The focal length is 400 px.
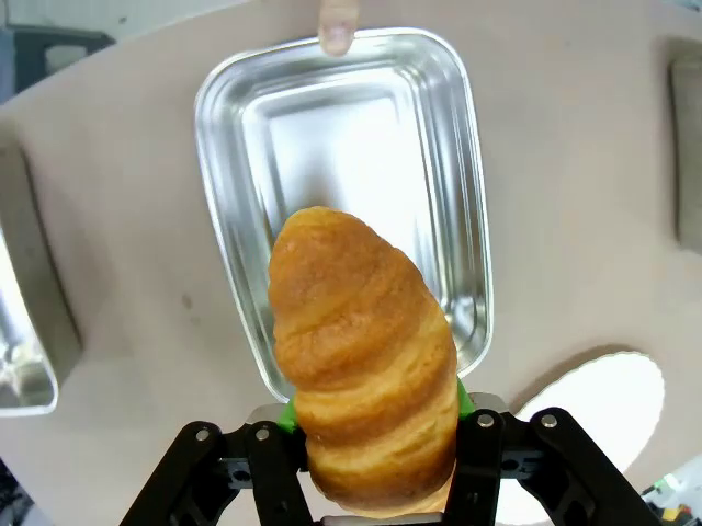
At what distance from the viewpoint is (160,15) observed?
909 mm

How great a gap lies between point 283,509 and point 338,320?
0.047m

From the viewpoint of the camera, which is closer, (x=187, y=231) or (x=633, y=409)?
(x=187, y=231)

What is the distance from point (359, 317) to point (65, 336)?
23.8cm

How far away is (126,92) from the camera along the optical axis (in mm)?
197

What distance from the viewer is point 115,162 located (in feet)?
0.690

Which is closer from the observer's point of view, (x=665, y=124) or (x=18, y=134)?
(x=18, y=134)

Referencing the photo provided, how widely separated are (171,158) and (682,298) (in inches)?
17.41

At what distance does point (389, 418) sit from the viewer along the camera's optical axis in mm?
95

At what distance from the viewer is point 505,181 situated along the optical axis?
0.783 ft

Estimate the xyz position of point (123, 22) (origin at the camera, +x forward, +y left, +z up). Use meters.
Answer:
(0.896, 0.687, 0.745)

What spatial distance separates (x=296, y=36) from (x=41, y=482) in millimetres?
488

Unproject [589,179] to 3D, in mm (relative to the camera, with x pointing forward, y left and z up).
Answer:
(243, -169, 64)

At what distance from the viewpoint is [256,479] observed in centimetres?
8.7

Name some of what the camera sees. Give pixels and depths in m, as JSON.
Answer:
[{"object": "bread", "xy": [363, 361], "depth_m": 0.095}]

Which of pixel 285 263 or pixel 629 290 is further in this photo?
pixel 629 290

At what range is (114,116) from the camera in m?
0.201

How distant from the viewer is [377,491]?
0.099 m
